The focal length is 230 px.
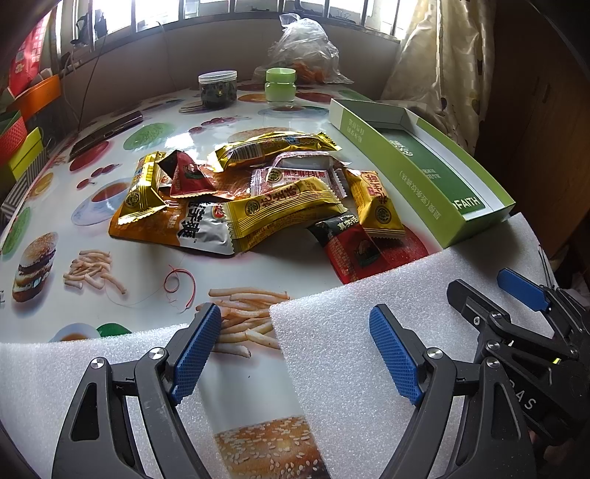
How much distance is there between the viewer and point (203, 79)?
0.928ft

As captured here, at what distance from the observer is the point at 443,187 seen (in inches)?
8.46

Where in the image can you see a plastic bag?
(306, 48)

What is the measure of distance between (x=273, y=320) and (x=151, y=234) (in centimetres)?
10.9

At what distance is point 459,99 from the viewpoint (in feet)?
1.438

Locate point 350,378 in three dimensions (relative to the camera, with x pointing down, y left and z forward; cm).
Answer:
(6.6, -2.9, 9.7)

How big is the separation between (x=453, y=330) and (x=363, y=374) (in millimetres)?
70

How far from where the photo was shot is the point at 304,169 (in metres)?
0.182

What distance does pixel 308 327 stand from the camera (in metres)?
0.113

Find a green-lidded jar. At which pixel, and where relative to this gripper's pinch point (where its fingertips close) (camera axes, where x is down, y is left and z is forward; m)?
[280, 88], offset (-0.296, 0.021, 0.177)

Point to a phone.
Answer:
(107, 133)

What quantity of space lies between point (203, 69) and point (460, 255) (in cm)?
68.4

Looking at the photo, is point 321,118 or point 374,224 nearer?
point 374,224

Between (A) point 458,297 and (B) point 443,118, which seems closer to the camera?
(A) point 458,297

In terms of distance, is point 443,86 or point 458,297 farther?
point 443,86

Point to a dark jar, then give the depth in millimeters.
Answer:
(218, 88), 303 millimeters

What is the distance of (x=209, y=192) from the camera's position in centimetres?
16.4

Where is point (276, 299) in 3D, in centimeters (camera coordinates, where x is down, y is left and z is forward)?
(3.0, 1.0, 12.9)

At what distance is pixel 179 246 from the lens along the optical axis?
0.144 meters

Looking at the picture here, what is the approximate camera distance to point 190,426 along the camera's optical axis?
77 millimetres

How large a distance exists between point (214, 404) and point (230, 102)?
0.430 metres
